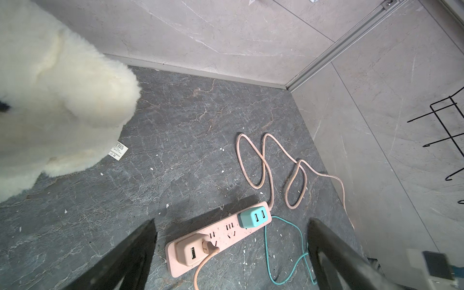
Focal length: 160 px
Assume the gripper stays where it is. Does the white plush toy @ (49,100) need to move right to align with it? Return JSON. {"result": true}
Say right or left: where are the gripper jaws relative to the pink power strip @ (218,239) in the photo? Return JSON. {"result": "right"}
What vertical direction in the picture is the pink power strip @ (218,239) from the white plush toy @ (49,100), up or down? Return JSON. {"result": "down"}
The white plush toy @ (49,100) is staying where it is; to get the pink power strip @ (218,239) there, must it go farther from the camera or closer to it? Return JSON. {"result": "closer"}
